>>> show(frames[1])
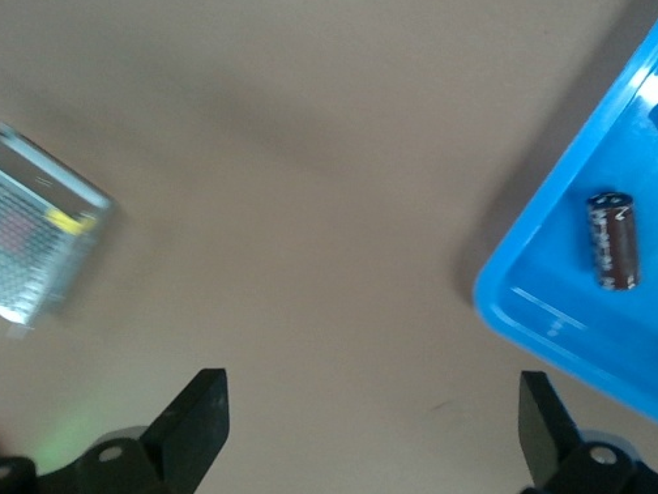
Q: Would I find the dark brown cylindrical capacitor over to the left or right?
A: Right.
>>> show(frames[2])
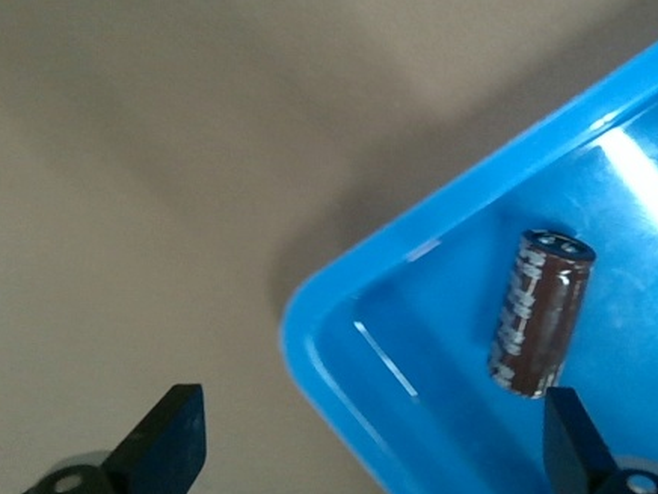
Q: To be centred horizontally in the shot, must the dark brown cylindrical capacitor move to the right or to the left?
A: Left.
